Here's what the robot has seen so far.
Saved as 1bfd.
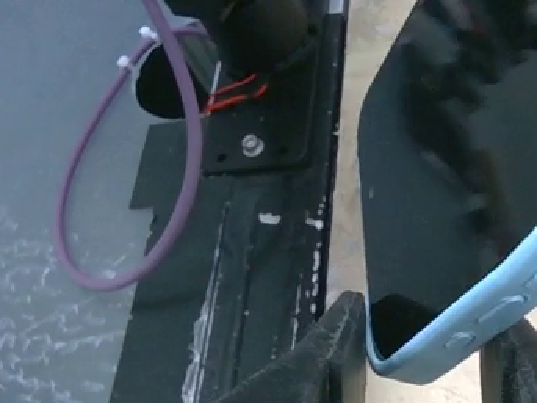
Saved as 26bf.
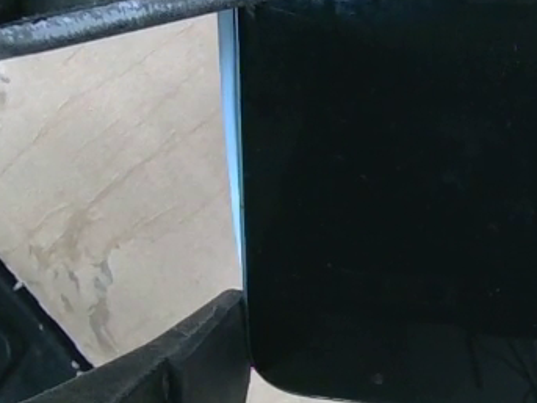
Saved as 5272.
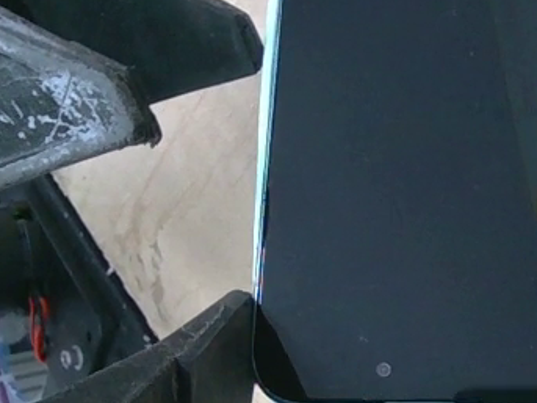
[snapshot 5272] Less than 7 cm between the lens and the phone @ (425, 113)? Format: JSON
{"estimate": false}
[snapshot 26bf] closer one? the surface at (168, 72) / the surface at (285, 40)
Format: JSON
{"estimate": "surface at (285, 40)"}
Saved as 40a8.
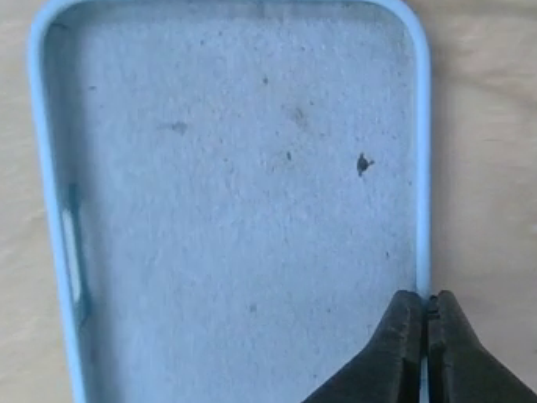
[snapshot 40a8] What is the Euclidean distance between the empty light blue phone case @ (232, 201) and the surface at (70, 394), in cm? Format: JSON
{"estimate_cm": 5.9}
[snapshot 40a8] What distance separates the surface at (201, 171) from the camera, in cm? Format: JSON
{"estimate_cm": 15.1}
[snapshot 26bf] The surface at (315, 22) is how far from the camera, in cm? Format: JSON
{"estimate_cm": 11.2}
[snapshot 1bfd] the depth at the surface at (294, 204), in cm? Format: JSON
{"estimate_cm": 40.8}
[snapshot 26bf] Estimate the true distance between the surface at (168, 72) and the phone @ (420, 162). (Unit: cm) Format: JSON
{"estimate_cm": 21.4}
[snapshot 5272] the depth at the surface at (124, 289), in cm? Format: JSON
{"estimate_cm": 38.2}
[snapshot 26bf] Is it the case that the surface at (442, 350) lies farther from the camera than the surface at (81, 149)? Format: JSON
{"estimate": false}
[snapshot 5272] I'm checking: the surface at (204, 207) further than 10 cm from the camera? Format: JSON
{"estimate": true}
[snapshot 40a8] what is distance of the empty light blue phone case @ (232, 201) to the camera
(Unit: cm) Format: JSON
{"estimate_cm": 15.1}
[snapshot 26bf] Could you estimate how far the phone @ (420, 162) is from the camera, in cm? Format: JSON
{"estimate_cm": 11.6}
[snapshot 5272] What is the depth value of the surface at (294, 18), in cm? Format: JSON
{"estimate_cm": 16.1}
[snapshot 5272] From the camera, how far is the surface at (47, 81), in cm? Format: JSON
{"estimate_cm": 12.8}
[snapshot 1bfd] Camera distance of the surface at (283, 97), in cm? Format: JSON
{"estimate_cm": 44.6}
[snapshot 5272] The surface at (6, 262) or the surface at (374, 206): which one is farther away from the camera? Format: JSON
{"estimate": "surface at (6, 262)"}
